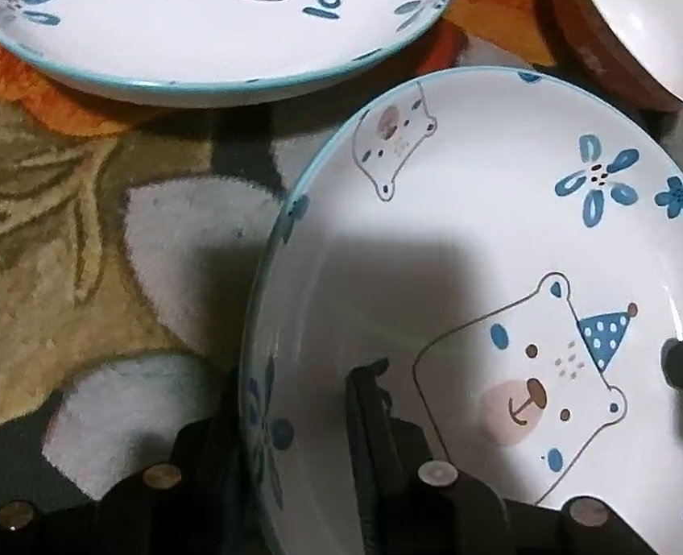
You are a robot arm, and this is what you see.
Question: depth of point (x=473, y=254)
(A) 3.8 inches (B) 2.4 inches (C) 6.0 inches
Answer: C

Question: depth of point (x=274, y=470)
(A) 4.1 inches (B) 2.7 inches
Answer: A

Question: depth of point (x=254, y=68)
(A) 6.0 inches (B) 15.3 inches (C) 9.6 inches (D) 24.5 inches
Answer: A

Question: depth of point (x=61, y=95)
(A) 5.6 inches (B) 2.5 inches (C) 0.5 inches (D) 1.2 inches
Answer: A

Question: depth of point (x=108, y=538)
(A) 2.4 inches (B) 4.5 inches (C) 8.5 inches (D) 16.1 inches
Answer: A

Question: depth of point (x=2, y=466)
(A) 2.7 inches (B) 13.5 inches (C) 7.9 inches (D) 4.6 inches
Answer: D

